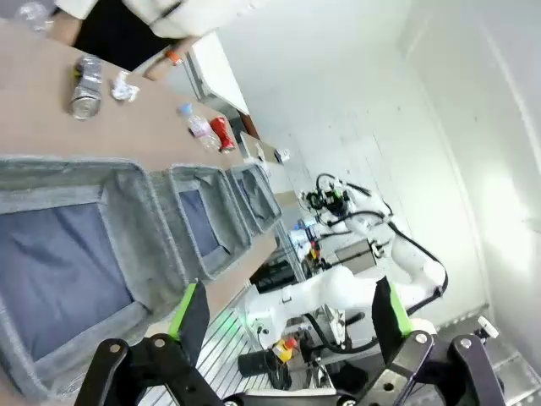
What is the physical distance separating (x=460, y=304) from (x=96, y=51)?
4.21 meters

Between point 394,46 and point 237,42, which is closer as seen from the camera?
point 237,42

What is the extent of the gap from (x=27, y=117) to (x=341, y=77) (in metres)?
3.59

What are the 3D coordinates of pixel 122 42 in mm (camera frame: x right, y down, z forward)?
(-393, -427, 644)

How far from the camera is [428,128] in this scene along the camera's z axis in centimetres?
319.7

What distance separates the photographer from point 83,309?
317 millimetres

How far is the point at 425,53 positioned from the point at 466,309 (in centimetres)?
312.7

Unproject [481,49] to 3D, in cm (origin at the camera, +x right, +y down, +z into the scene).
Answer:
(161.1, -122.7, 175.5)

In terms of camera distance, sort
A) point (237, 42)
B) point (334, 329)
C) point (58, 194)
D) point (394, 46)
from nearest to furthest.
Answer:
point (58, 194) < point (334, 329) < point (237, 42) < point (394, 46)

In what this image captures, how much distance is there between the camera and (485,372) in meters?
0.07

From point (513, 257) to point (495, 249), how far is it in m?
0.39

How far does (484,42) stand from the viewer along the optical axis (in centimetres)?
166.5

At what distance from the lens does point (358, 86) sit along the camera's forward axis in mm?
3357

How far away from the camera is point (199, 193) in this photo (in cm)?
75.0

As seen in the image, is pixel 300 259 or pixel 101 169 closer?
pixel 101 169

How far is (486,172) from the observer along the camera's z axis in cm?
245.2

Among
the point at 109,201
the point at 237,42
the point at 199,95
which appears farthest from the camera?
the point at 237,42

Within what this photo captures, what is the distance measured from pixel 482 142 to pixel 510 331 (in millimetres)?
2180

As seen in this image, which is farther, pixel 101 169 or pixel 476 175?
pixel 476 175

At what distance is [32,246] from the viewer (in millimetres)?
276

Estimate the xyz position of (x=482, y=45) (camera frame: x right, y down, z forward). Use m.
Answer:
(1.600, -1.246, 1.718)

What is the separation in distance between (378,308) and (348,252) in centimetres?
248.1

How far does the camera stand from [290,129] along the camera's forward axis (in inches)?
142.58
